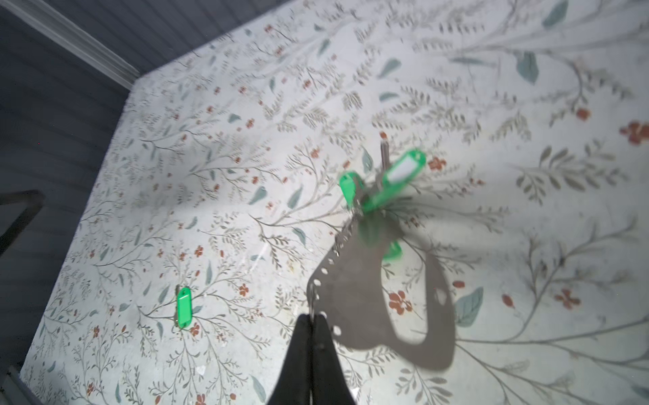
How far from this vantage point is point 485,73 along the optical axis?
22.4 cm

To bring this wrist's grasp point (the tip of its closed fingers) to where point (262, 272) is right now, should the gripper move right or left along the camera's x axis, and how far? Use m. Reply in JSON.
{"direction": "left", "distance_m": 0.060}

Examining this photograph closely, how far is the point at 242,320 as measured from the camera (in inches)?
10.49

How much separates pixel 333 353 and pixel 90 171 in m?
0.835

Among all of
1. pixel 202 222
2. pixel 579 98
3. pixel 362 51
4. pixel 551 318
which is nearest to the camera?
pixel 551 318

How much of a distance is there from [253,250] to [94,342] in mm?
351

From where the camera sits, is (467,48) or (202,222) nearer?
(467,48)

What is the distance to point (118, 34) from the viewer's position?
1.940ft

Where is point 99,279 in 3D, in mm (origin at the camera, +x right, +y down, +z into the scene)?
(-409, 148, 436)

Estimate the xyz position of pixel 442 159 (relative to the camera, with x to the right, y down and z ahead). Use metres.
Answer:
(0.126, -0.035, 0.219)

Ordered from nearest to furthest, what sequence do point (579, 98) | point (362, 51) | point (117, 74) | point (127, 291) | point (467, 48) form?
1. point (579, 98)
2. point (467, 48)
3. point (362, 51)
4. point (127, 291)
5. point (117, 74)

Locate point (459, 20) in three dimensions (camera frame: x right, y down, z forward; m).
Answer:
(0.164, -0.185, 0.253)

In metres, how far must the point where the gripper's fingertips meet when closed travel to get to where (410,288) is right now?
0.139

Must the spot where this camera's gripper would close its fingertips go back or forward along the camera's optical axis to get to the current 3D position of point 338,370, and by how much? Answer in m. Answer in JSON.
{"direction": "back", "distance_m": 0.028}

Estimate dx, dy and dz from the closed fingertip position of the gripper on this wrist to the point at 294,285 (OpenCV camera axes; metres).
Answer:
(-0.019, 0.041, 0.156)

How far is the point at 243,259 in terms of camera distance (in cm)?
29.3

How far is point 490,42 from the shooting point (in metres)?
0.230

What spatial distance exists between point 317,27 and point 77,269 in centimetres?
66.2

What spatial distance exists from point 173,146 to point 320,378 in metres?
0.501

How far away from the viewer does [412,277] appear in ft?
0.660

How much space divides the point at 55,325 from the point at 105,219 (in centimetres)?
21.2

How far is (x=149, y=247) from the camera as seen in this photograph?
0.392 m

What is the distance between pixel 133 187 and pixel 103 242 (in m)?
0.120

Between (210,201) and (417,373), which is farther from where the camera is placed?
(210,201)

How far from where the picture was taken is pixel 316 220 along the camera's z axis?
26.2 centimetres

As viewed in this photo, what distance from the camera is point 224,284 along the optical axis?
29.4 cm
